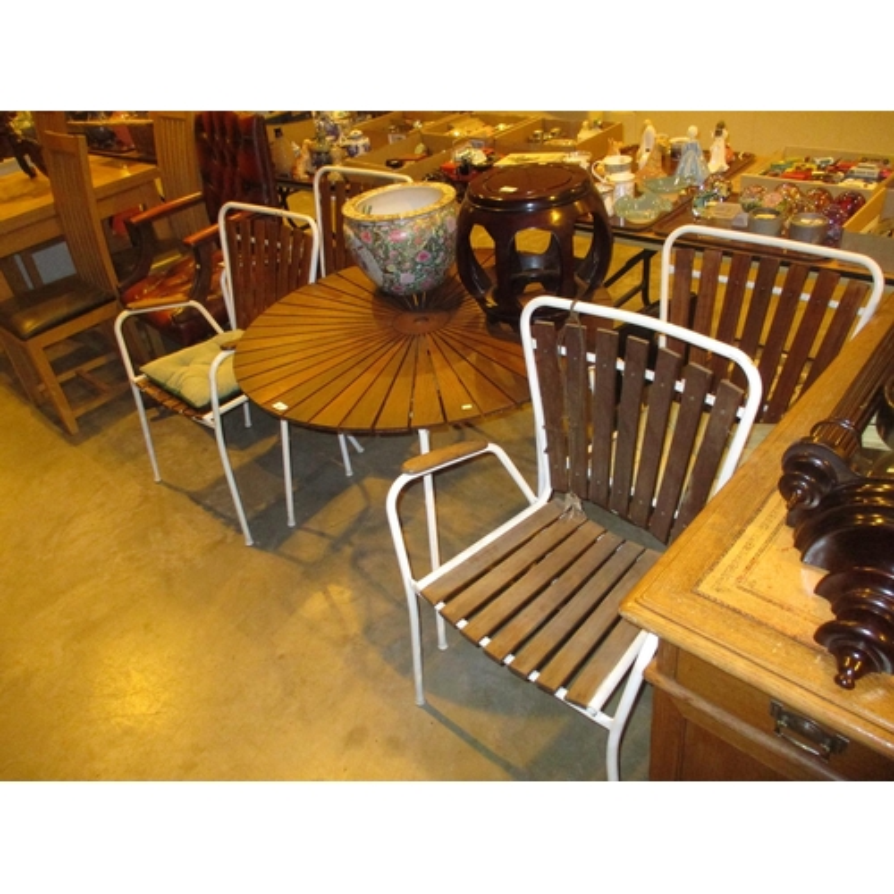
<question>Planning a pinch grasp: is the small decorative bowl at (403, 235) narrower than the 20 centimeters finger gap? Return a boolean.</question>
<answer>False</answer>
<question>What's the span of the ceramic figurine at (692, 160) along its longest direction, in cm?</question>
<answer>Somewhere around 20.4 centimeters.</answer>
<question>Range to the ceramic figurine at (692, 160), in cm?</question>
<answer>Roughly 283.3 centimeters.</answer>
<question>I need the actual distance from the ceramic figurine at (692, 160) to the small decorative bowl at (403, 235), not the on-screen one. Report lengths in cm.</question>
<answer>They're about 125.0 centimeters apart.</answer>
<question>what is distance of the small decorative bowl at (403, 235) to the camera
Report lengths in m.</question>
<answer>Approximately 2.169 meters.</answer>
